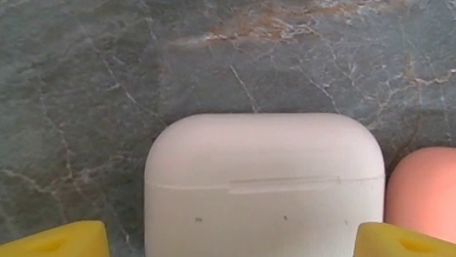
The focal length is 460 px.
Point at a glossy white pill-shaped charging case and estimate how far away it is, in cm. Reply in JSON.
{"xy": [258, 201], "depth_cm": 10.4}
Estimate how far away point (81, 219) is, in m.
0.113
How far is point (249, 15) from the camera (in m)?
0.125
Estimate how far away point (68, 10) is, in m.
0.113
